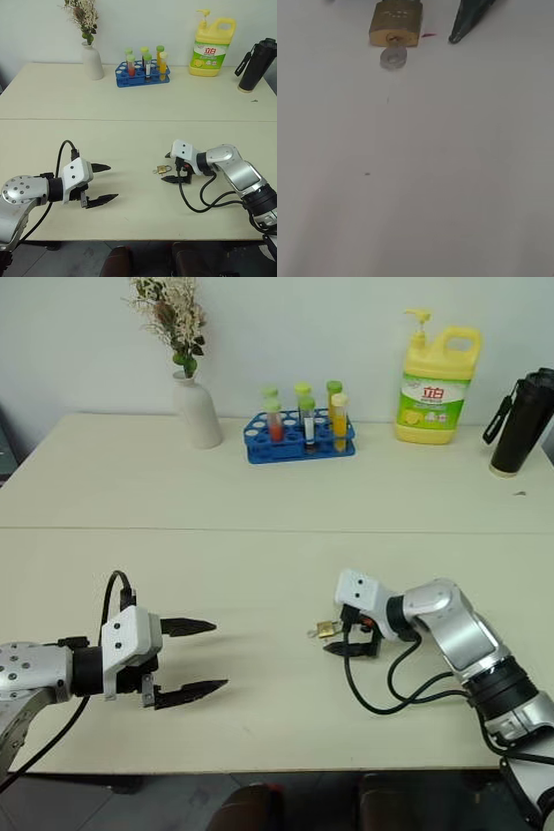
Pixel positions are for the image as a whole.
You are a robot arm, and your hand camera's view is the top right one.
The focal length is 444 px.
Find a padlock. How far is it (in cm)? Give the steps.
Position in the image: (396, 19)
Endpoints: (372, 16), (422, 16)
Apparent size = 422 - 372 = 50 px
Real size ≈ 2.3 cm
Depth = focal length * real size / apparent size = 444 * 2.3 / 50 = 20.4 cm
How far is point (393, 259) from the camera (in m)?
0.155
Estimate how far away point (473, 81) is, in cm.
19.3
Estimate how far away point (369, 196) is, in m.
0.168
